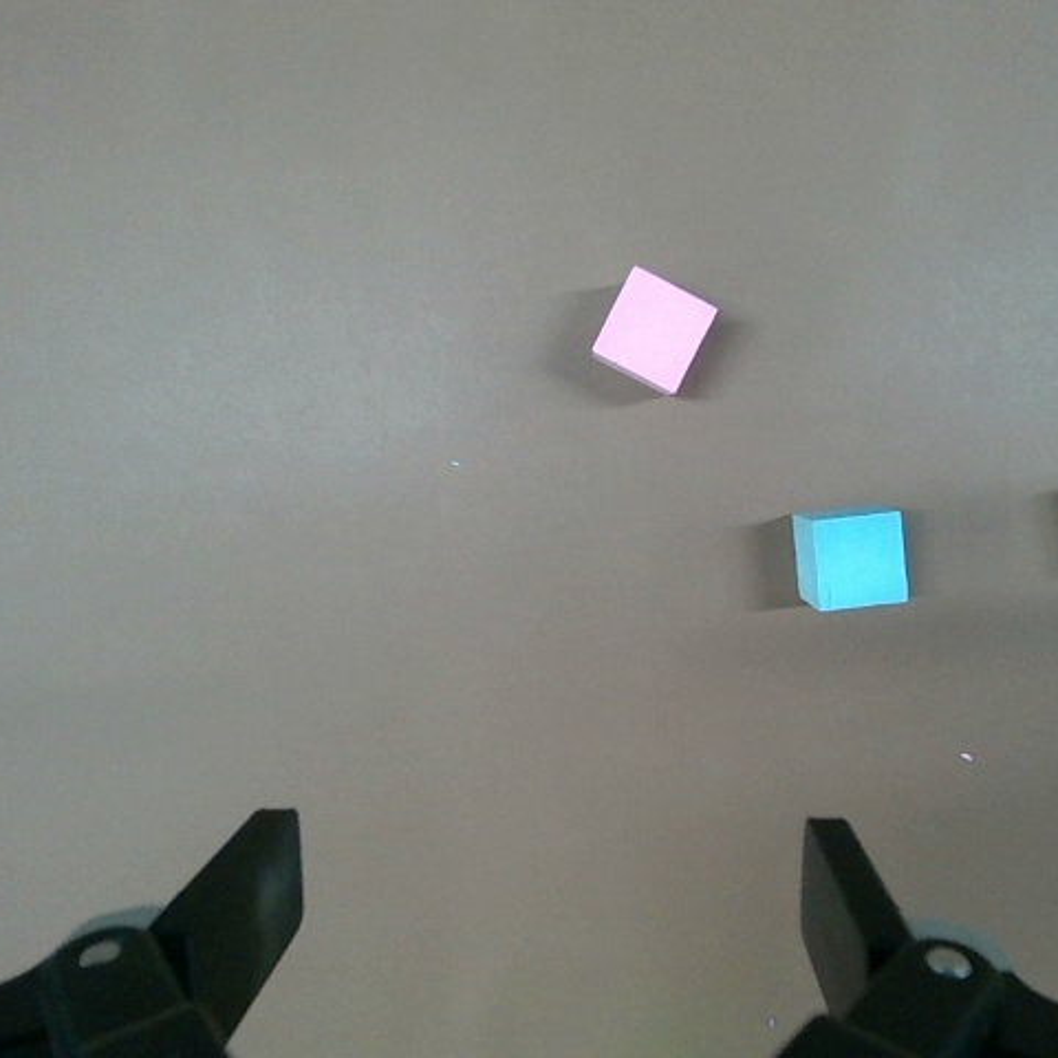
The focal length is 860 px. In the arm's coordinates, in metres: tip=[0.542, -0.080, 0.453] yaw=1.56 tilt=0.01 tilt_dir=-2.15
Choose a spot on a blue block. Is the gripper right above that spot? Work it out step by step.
Blue block: pixel (851, 563)
Spot straight below the gripper: (596, 570)
Offset right in the image ≈ 0.169 m
Offset up in the image ≈ 0.008 m
Image right, in the arm's axes = (cos(yaw), sin(yaw)) = (cos(1.56), sin(1.56)) = (0.011, 1.000)
Image up, in the arm's axes = (-sin(yaw), cos(yaw)) = (-1.000, 0.011)
Move = offset right × image right + offset up × image up = 0.169 × (0.011, 1.000) + 0.008 × (-1.000, 0.011) = (-0.006, 0.169) m
New position = tip + move = (0.542, -0.080) + (-0.006, 0.169) = (0.536, 0.089) m
Length of the move = √((-0.006)² + 0.169²) = 0.169 m
Lined up (within 0.02 m)? 0.169 ≥ 0.02, so no
